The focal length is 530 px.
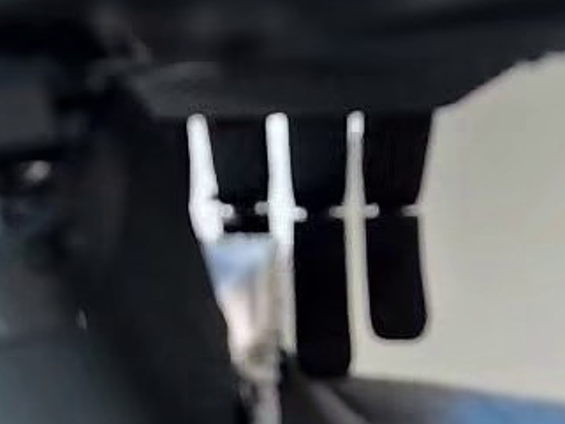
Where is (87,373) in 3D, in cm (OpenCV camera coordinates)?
(-2.3, 1.9, 6.4)

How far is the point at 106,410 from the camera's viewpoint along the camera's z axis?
0.069m

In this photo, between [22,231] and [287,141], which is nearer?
[22,231]

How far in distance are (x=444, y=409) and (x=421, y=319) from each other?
0.087ft

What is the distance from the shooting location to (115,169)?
60 mm

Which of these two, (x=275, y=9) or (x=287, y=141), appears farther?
(x=287, y=141)

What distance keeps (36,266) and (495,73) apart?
0.192 feet

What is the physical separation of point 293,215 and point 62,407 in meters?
0.077

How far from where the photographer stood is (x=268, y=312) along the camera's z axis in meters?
0.113

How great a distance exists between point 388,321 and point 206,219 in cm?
5.2

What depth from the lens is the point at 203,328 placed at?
0.252 feet

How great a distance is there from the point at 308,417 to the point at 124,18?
0.083m

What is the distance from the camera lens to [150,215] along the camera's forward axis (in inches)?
2.52

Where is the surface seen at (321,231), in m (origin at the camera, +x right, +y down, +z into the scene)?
(0.009, 0.005, 0.127)

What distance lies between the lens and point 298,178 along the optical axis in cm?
12.6

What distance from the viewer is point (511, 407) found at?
0.114m

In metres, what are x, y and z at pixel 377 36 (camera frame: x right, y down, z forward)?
(0.010, -0.019, 0.057)

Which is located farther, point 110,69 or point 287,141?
point 287,141

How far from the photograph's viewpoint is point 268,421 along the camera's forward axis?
98mm

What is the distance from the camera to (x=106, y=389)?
66mm

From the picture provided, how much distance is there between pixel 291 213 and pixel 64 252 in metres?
0.083
